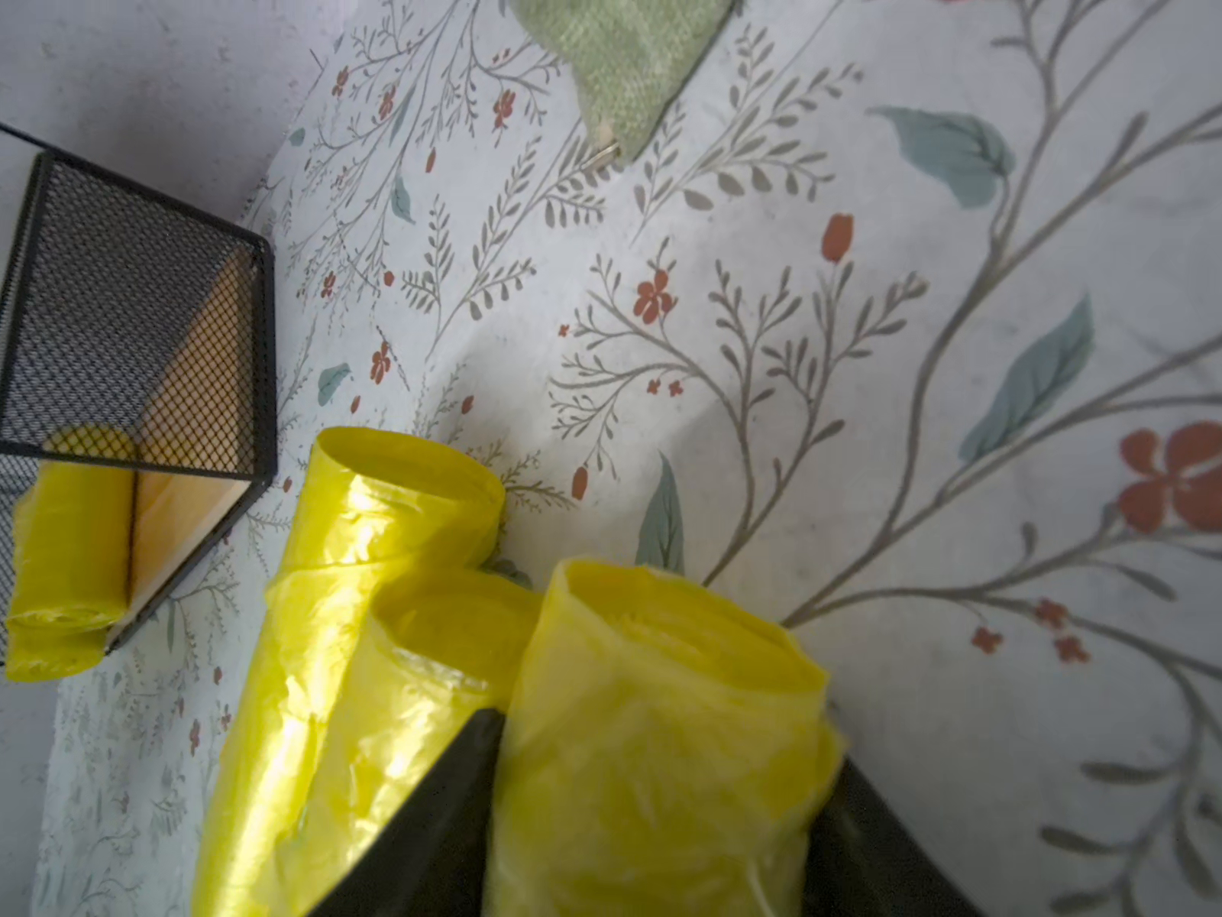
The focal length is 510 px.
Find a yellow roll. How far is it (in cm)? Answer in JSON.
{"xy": [670, 756], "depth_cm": 6.5}
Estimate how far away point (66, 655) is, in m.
0.36
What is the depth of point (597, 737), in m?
0.07
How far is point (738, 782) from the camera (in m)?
0.07
